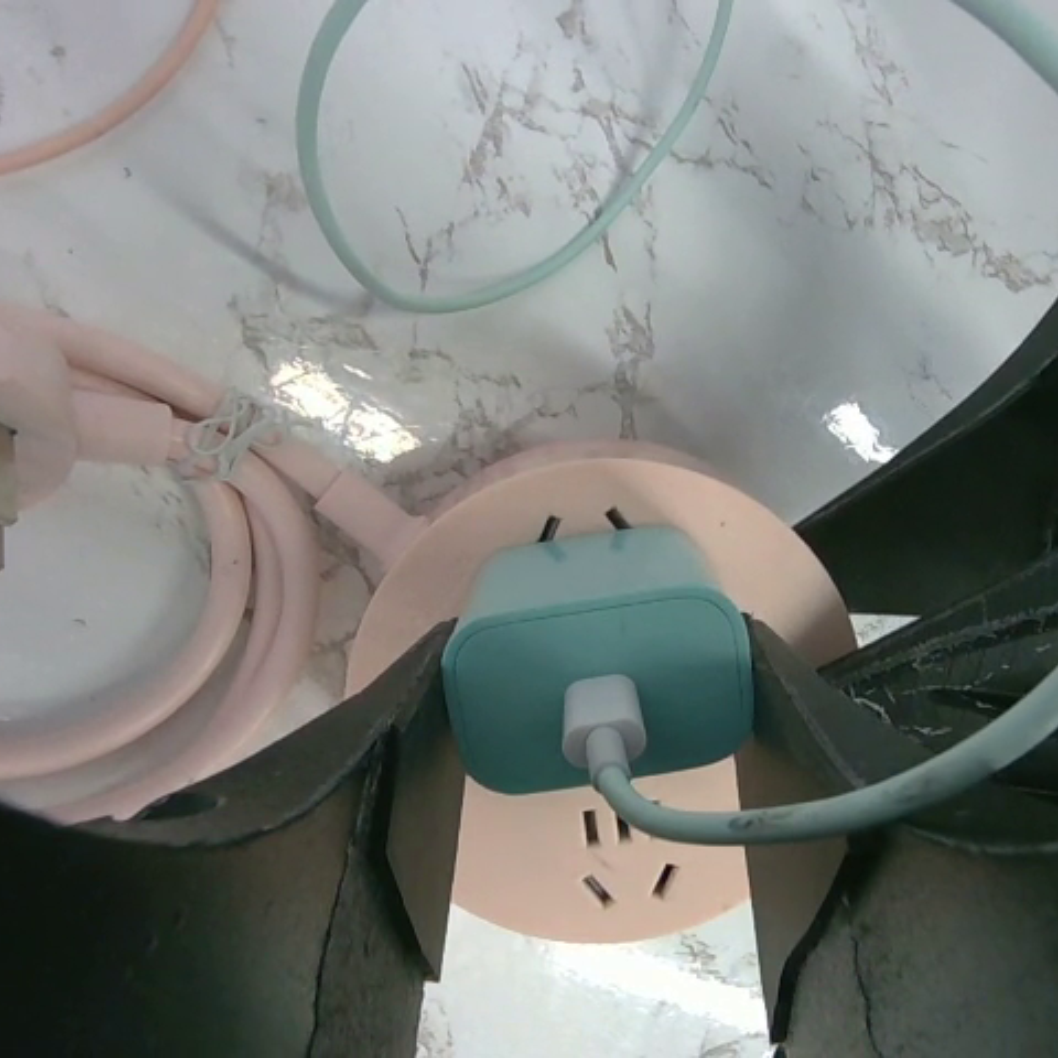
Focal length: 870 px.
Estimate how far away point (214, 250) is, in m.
0.17
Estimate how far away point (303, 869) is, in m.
0.07
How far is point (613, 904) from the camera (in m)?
0.17
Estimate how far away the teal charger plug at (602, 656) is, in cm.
12.2
